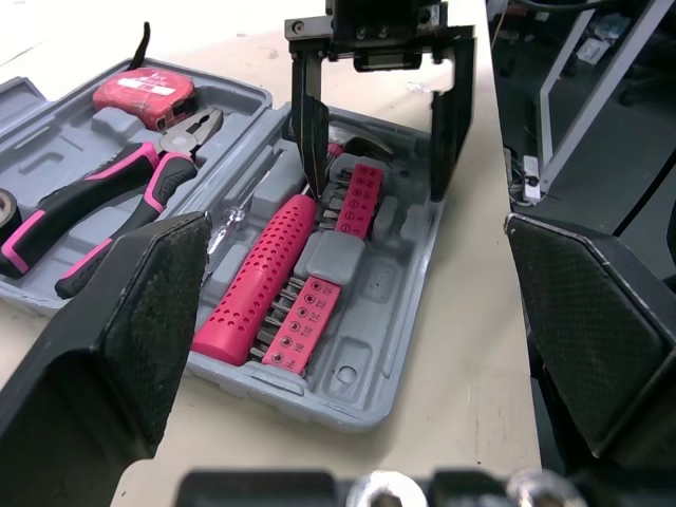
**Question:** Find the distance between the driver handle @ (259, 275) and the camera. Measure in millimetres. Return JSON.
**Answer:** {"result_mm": 185}

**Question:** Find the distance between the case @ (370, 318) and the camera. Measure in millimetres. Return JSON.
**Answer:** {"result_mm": 188}

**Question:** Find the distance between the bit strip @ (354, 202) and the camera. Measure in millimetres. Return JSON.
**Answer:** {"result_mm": 224}

